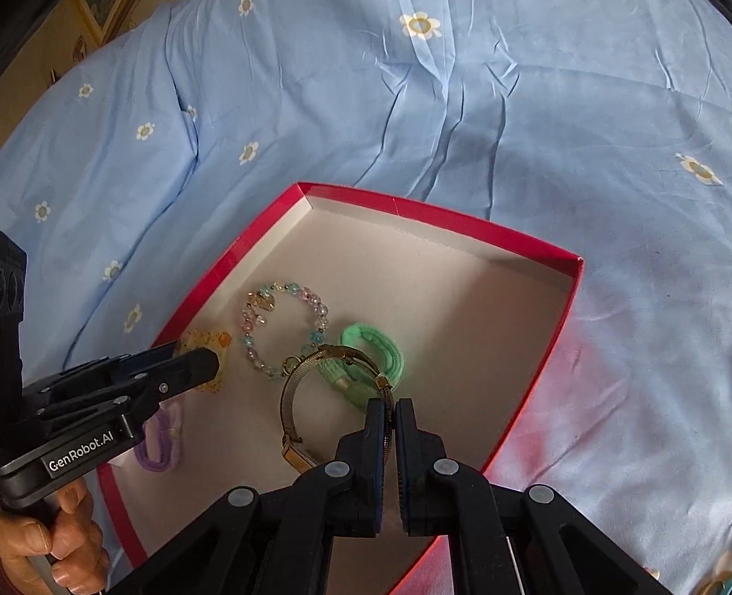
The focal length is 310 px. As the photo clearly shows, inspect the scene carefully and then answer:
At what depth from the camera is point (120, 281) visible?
44.0cm

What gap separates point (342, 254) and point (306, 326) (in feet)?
0.180

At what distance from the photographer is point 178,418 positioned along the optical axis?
0.175 m

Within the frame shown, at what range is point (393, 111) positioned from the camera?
31.7 cm

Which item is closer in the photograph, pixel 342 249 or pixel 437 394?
pixel 437 394

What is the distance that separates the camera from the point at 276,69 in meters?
0.382

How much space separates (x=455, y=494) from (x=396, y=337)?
0.327 ft

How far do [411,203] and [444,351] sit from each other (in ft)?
0.289

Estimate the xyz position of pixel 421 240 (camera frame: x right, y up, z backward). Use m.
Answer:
(0.034, 0.036, -0.190)

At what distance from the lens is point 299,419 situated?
149mm

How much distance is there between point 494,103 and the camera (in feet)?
0.875

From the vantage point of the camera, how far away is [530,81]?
239 millimetres

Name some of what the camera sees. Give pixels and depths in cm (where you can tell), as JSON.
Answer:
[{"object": "bed", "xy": [480, 106], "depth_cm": 27.5}, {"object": "watch", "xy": [298, 410]}]

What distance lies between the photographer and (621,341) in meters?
0.113

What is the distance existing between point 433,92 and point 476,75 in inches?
2.14

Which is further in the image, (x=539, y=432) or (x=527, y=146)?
(x=527, y=146)

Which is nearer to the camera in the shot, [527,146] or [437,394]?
[437,394]

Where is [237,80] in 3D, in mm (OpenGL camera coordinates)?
(-239, 401, -431)
